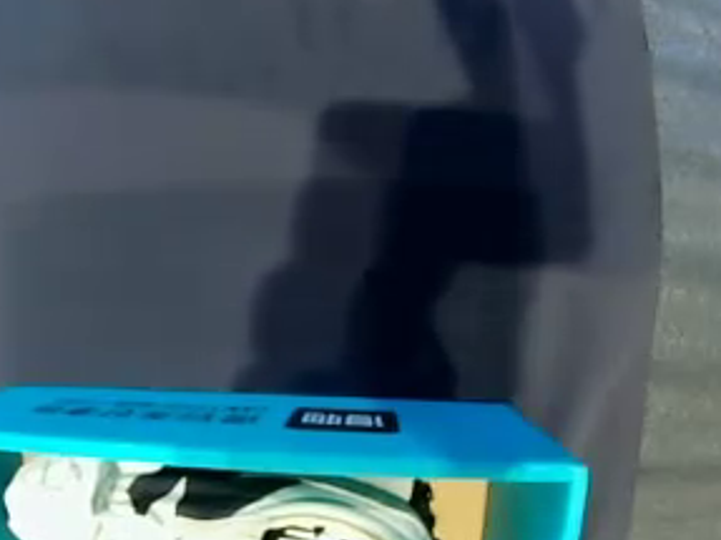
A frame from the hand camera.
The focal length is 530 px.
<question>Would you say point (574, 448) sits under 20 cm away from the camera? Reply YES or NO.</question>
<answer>NO</answer>
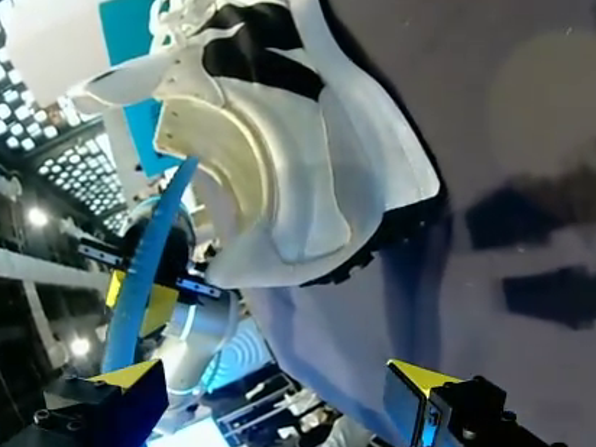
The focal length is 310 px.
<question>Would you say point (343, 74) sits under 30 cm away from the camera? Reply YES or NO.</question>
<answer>YES</answer>
